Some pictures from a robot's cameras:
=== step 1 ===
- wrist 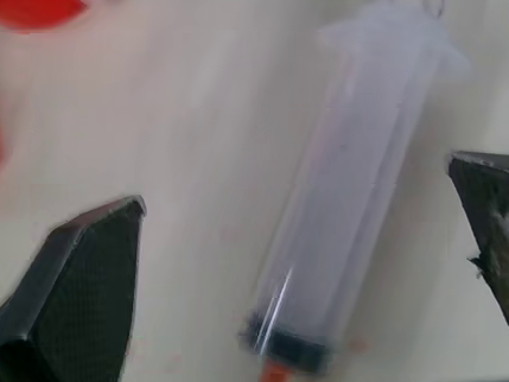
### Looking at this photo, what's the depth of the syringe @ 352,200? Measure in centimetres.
16.6

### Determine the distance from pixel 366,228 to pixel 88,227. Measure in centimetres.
11.0

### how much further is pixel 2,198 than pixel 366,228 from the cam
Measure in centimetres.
4.2

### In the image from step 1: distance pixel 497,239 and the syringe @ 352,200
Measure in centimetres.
8.4

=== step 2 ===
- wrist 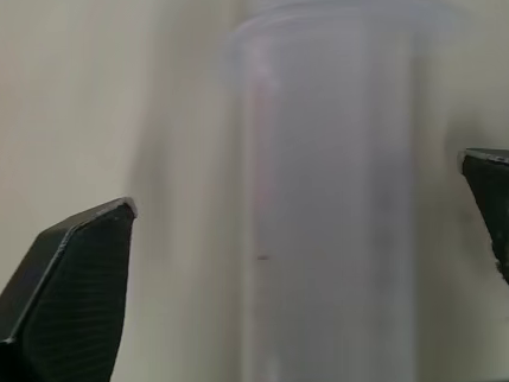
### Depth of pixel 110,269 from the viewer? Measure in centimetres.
8.7

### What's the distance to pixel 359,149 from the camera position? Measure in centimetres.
9.7

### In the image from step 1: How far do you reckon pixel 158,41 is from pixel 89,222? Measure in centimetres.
14.7

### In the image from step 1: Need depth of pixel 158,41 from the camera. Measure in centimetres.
20.6

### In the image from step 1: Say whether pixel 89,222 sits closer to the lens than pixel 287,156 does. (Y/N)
Y

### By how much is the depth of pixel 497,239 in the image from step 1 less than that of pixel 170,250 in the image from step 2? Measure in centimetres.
3.8

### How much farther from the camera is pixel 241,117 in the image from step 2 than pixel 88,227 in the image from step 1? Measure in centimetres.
2.8

